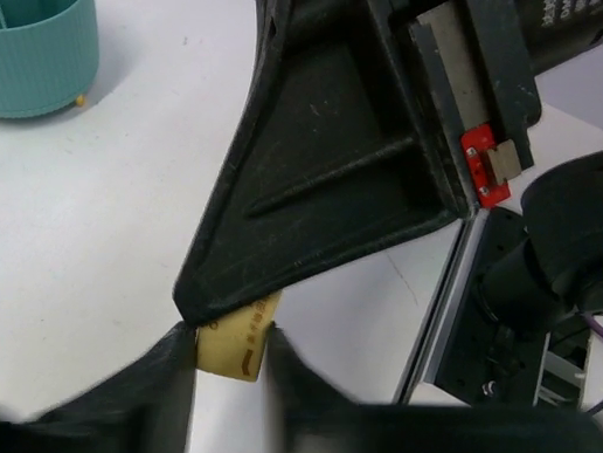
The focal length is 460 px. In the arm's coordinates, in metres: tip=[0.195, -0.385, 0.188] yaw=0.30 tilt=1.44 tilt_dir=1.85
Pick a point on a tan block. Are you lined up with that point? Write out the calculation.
Tan block: at (238, 342)
Going straight down, the gripper lands at: (227, 336)
Offset right in the picture ~ 0.003 m
Offset up in the picture ~ -0.004 m
Picture right, in the arm's axes = (cos(yaw), sin(yaw)) = (cos(0.30), sin(0.30)) = (0.955, 0.296)
Picture up, in the arm's axes = (-sin(yaw), cos(yaw)) = (-0.296, 0.955)
Move = offset right * picture right + offset up * picture up = 0.003 * (0.955, 0.296) + (-0.004) * (-0.296, 0.955) = (0.004, -0.003) m
New position = tip + move = (0.195, -0.385) + (0.004, -0.003) = (0.199, -0.388) m
Distance to move = sqrt(0.004**2 + (-0.003)**2) = 0.005 m
Lined up (within 0.02 m)? 0.005 < 0.02, so yes
